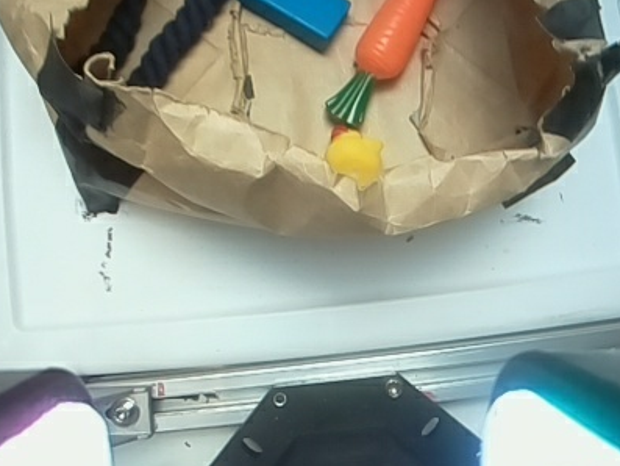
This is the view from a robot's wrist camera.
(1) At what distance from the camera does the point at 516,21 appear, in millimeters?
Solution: ~305 mm.
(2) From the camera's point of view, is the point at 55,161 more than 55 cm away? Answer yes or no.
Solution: No.
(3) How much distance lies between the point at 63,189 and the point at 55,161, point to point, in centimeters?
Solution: ~1.9 cm.
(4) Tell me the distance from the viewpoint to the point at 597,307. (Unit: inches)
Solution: ~12.6 in.
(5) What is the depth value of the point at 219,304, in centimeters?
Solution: ~31.2 cm.
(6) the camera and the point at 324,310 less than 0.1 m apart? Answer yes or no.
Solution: No.
